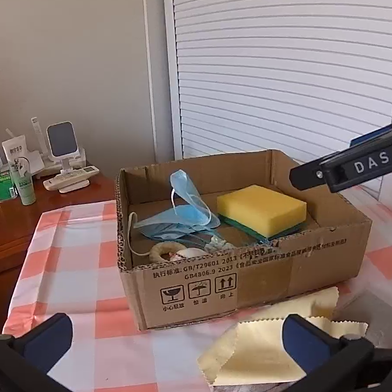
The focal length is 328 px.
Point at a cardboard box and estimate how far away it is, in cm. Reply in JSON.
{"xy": [243, 278], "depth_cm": 28.6}
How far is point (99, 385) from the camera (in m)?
0.253
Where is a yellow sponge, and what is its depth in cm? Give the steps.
Pixel: (262, 208)
Edges: (216, 198), (300, 226)
Span in pixels = √((300 − 216)² + (226 − 198)²) = 89 px
True span ≈ 11.1 cm
Distance = focal length × true span ÷ span in pixels = 328 × 11.1 ÷ 89 = 40.9 cm
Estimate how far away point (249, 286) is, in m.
0.294
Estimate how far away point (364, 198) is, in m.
0.488
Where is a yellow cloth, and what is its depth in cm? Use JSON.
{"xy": [264, 348], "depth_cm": 24.6}
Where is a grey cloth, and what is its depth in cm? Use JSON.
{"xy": [378, 313], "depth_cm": 27.1}
